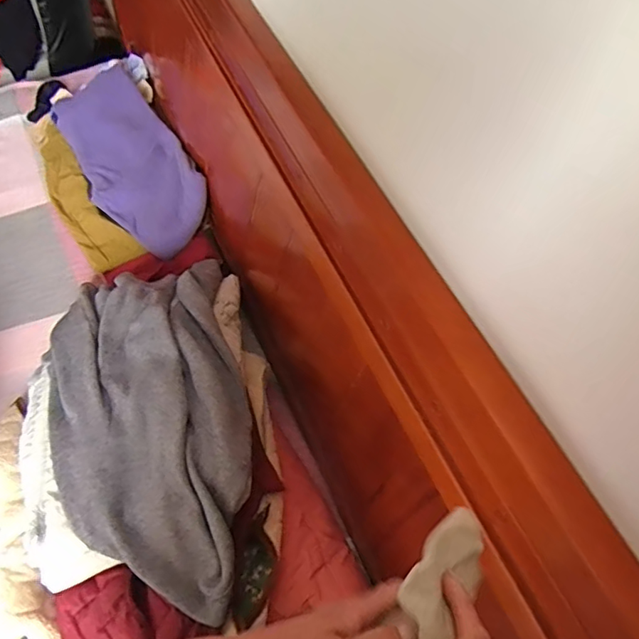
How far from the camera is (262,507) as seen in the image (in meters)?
0.738

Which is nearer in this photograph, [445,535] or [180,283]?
[445,535]

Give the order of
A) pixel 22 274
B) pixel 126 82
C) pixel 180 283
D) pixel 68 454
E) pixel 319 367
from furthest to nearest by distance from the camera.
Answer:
pixel 126 82
pixel 22 274
pixel 180 283
pixel 319 367
pixel 68 454

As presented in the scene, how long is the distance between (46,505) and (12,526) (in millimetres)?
117

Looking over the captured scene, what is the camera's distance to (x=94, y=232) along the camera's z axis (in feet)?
3.660

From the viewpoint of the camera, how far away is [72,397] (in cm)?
78.5

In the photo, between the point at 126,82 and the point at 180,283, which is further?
the point at 126,82

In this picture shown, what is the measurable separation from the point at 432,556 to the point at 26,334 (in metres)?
0.920

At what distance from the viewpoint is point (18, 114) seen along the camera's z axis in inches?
51.26

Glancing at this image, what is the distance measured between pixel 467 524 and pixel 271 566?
41.7cm

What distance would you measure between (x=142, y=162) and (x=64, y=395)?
560 millimetres

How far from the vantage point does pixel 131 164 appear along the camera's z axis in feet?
3.772

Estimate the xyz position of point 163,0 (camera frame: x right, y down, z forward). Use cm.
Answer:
(-29.2, -59.4, 105.5)

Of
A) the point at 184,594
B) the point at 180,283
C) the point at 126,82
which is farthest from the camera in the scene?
the point at 126,82

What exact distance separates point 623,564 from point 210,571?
0.465m

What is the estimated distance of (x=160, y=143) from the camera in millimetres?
1194

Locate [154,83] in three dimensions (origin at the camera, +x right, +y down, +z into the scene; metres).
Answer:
(-0.381, -0.543, 1.292)

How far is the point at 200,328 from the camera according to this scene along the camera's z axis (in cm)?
84.4

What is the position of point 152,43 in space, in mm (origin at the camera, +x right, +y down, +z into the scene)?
(-350, -577, 1177)

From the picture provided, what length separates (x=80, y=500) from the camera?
0.687 m

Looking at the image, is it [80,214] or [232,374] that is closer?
[232,374]

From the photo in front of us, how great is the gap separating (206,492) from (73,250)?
2.192 ft

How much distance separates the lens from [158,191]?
1.107 meters
